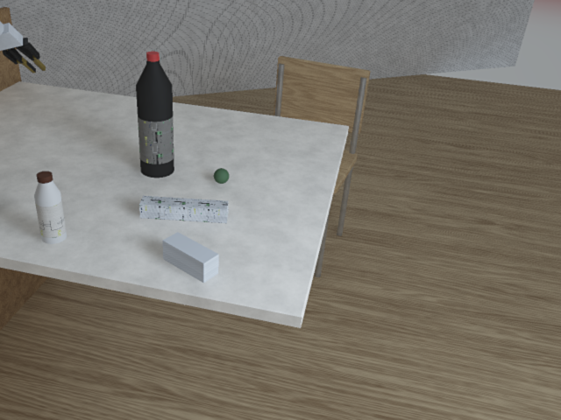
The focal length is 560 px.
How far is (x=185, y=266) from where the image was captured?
110.6 cm

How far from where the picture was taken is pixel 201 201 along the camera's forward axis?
128.3 centimetres

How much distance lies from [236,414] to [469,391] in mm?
846

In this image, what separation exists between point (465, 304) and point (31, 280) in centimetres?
184.2

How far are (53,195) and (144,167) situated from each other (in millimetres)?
349

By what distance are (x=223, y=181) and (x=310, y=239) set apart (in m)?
0.304

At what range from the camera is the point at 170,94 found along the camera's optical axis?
135.7 centimetres

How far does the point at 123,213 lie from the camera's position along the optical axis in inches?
50.42

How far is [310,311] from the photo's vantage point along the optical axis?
236.8cm

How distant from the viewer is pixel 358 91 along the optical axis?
250.8 cm

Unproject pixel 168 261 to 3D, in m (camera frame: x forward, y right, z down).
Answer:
(1.135, -0.227, 0.104)

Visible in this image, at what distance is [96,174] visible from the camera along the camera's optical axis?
56.40 inches

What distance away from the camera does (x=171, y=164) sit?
1.449 m

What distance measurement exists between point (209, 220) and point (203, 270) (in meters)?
0.222

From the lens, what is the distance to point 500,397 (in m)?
2.053

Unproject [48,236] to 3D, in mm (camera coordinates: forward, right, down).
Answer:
(1149, -483, 56)

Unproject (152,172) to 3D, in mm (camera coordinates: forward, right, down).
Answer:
(1433, -328, -96)
